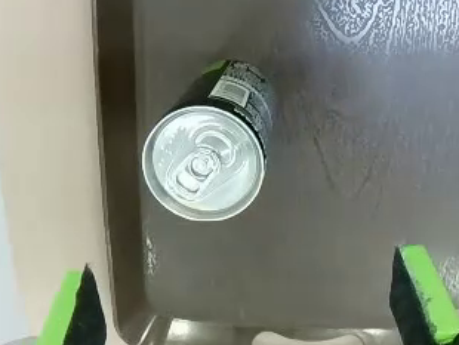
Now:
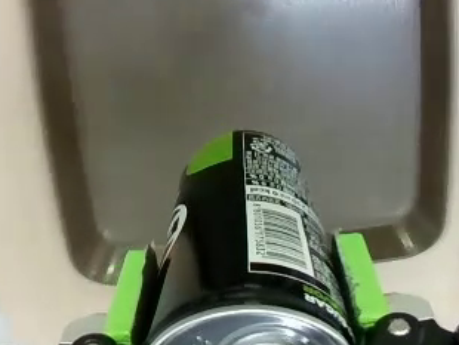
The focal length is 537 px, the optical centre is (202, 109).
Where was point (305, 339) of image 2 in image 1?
moved
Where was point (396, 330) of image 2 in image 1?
on the gripper
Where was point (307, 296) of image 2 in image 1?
on the gripper
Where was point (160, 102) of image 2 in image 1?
hidden
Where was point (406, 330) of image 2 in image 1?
on the gripper
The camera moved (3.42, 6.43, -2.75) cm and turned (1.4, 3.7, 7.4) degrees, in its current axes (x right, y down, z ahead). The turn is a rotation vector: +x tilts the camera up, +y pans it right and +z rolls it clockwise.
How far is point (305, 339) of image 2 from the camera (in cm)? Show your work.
Same point in image 1: it moved, so can't triangulate
Depth by eye ≈ 10.4 cm
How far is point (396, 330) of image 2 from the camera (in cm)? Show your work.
Same point in image 1: it moves with the camera, so can't triangulate
Depth by eye ≈ 10.1 cm
